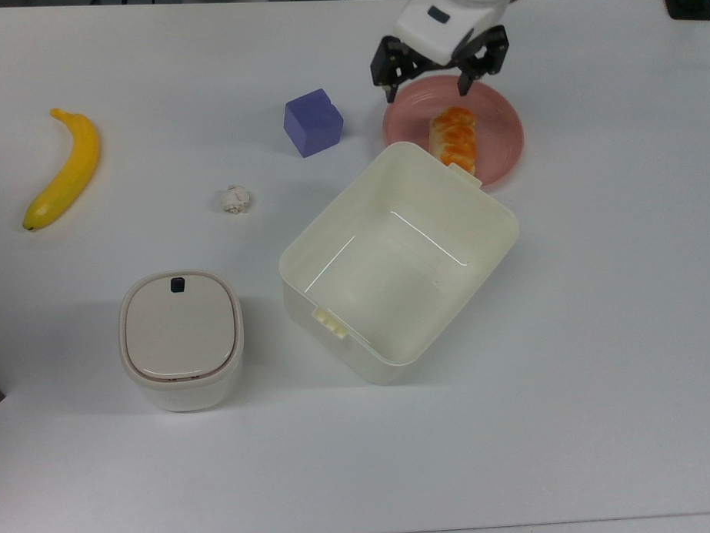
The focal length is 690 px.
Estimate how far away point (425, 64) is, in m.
0.780
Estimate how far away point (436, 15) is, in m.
0.660
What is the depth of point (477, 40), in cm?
72.2
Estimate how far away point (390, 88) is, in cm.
83.7
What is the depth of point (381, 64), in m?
0.790
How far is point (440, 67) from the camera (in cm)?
80.1
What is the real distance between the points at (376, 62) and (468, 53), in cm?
11.2
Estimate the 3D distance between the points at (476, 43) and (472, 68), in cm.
7.4
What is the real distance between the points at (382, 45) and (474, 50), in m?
0.102
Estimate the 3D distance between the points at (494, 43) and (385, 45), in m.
0.124
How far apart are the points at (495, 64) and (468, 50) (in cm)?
9.0
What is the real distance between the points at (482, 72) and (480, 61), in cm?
1.3
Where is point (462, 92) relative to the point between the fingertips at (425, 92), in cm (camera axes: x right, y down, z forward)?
4.4, 0.2, -0.8
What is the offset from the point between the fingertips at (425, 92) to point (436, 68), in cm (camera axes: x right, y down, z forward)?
-0.2, -1.2, -6.6
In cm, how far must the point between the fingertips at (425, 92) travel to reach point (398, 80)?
6.8
